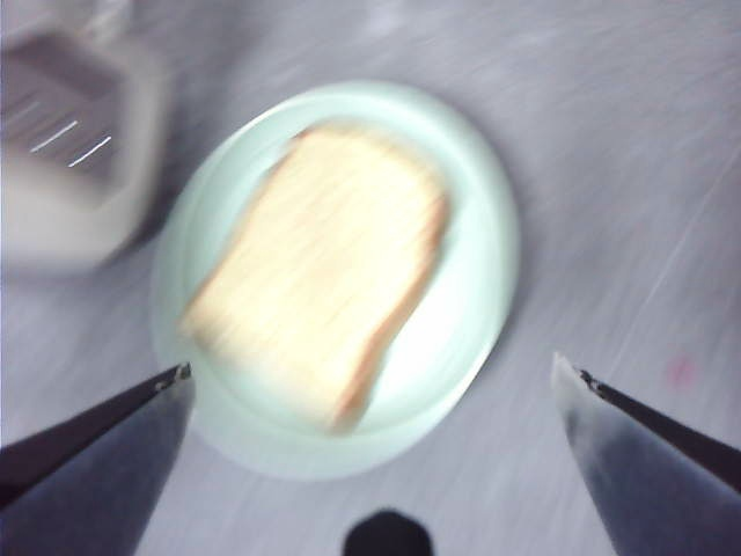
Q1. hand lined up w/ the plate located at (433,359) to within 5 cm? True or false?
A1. false

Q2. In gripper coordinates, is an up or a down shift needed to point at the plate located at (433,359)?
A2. down

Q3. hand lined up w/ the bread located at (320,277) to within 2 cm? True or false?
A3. false

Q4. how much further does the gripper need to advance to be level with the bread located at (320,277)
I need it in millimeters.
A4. about 136 mm

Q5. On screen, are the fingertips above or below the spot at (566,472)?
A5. above

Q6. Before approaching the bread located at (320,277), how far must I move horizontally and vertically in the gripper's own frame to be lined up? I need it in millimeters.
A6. left: 30 mm and down: 25 mm

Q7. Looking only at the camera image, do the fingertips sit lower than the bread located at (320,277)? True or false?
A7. true

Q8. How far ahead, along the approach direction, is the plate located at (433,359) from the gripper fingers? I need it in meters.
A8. about 0.108 m

